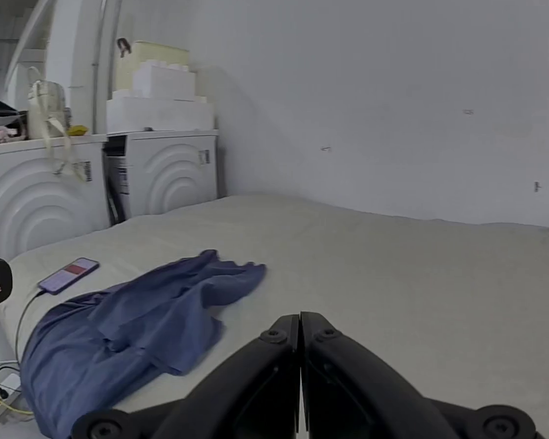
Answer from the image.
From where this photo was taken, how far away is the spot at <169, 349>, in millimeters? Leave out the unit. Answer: 368
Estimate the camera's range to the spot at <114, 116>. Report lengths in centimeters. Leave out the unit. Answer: 104.1
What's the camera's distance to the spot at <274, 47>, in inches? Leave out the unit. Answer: 50.2
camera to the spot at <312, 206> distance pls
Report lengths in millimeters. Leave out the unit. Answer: 1212
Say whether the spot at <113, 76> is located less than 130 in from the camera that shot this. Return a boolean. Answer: True
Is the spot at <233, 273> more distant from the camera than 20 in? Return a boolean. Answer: True
